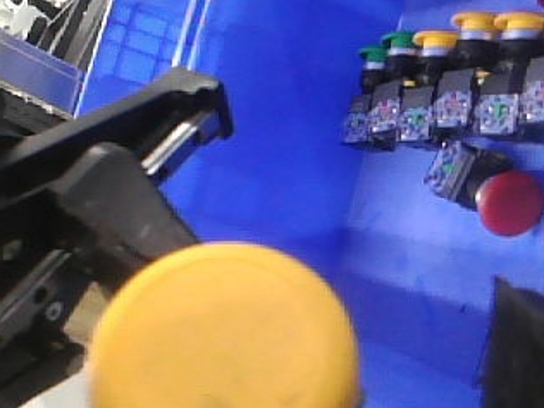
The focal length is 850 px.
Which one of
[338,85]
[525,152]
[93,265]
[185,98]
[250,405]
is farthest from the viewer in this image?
[338,85]

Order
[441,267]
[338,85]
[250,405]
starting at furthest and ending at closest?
[338,85], [441,267], [250,405]

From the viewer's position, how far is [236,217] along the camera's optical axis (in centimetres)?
64.3

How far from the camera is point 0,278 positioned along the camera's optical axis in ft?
0.66

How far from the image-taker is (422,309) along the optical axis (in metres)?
0.56

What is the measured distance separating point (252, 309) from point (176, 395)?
0.056ft

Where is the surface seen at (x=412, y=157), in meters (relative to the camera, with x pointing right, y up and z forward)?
(0.100, 0.034, 0.615)

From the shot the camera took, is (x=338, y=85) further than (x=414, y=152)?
Yes

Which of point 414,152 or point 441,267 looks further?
point 414,152

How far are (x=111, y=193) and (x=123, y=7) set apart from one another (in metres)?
0.87

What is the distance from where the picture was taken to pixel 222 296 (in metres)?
0.13

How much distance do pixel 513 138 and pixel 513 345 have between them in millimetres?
418

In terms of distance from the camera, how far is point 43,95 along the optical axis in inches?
40.67

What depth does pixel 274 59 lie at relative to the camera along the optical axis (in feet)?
2.12

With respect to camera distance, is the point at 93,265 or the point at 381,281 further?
the point at 381,281

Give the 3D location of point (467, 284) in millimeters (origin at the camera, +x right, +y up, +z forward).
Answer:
(117, -48, 529)

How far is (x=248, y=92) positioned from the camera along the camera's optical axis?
641 millimetres

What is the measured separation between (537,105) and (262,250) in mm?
376

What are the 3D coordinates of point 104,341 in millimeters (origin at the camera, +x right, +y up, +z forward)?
(-25, -21, 128)

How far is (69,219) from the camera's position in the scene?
0.19 meters

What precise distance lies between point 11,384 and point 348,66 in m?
0.50

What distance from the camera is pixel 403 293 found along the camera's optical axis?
0.58m
